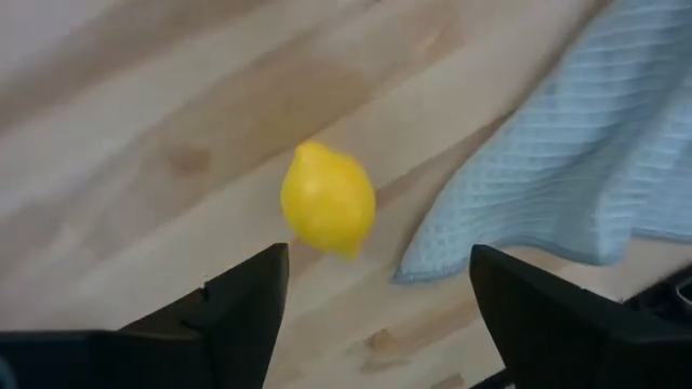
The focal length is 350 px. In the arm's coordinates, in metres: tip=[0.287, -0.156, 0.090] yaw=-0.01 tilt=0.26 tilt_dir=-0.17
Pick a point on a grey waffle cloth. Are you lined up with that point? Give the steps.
Grey waffle cloth: at (562, 162)
Where the gripper would land: (343, 199)
Error right in the picture ≈ 0.130 m
Error up in the picture ≈ 0.002 m
Picture right, in the arm's axes = (cos(yaw), sin(yaw)) = (cos(-0.01), sin(-0.01)) = (1.000, -0.010)
Picture up, in the arm's axes = (-sin(yaw), cos(yaw)) = (0.010, 1.000)
Move = error right × picture right + error up × picture up = 0.130 × (1.000, -0.010) + 0.002 × (0.010, 1.000) = (0.130, 0.001) m
Target = tip + move = (0.287, -0.156) + (0.130, 0.001) = (0.417, -0.155) m
Length of the move = √(0.130² + 0.001²) = 0.130 m
Lined up (within 0.02 m)? 0.130 ≥ 0.02, so no
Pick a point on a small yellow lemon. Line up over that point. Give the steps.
Small yellow lemon: at (327, 200)
Where the gripper would land: (343, 199)
Error right in the picture ≈ -0.007 m
Error up in the picture ≈ 0.000 m
Picture right, in the arm's axes = (cos(yaw), sin(yaw)) = (cos(-0.01), sin(-0.01)) = (1.000, -0.010)
Picture up, in the arm's axes = (-sin(yaw), cos(yaw)) = (0.010, 1.000)
Move = error right × picture right + error up × picture up = -0.007 × (1.000, -0.010) + 0.000 × (0.010, 1.000) = (-0.007, 0.000) m
Target = tip + move = (0.287, -0.156) + (-0.007, 0.000) = (0.280, -0.156) m
Length of the move = √((-0.007)² + 0.000²) = 0.007 m
Lined up already (within 0.02 m)? 0.007 < 0.02, so yes
